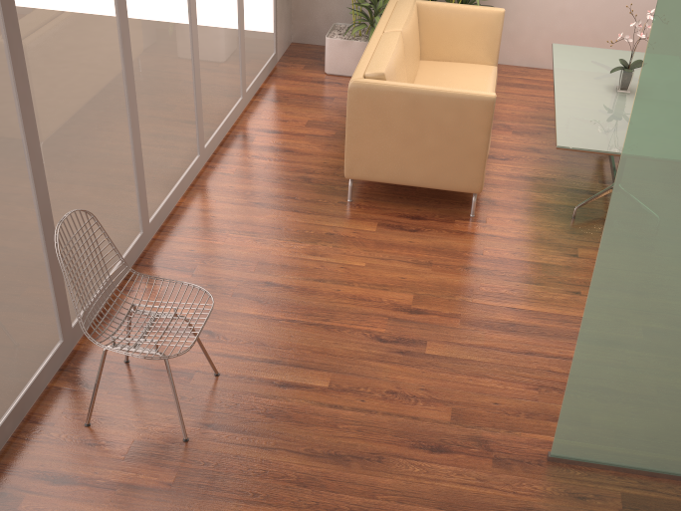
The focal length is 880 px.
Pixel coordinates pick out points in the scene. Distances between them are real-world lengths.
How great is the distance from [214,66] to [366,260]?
6.06 feet

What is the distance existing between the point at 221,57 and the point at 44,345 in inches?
110

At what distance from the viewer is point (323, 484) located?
3.56 meters

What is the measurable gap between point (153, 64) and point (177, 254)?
1045 mm

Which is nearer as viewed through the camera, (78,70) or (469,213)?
(78,70)

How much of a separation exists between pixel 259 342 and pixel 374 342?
58cm

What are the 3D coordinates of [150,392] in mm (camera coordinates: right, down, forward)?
(-865, 628, 4008)

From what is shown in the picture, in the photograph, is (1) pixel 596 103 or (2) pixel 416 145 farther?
(1) pixel 596 103

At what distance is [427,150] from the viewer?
5.33 meters

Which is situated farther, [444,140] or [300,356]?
[444,140]

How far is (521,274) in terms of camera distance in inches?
195

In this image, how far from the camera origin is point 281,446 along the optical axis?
147 inches

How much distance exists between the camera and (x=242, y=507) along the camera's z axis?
3.45 metres

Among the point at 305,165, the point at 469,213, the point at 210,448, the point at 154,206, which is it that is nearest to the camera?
the point at 210,448

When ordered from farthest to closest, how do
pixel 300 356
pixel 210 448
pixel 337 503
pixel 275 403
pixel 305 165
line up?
pixel 305 165 > pixel 300 356 > pixel 275 403 > pixel 210 448 > pixel 337 503

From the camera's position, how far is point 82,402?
12.9 ft

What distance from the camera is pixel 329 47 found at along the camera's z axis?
7.37 m

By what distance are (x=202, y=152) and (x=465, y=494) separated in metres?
3.19

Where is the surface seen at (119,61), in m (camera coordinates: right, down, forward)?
(-1.08, -0.95, 4.42)

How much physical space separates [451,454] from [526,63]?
16.3ft

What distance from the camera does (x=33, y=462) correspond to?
3.62 m

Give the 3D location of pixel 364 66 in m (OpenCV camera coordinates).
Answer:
(0.15, -1.15, 5.41)

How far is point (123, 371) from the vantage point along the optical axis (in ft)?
13.6
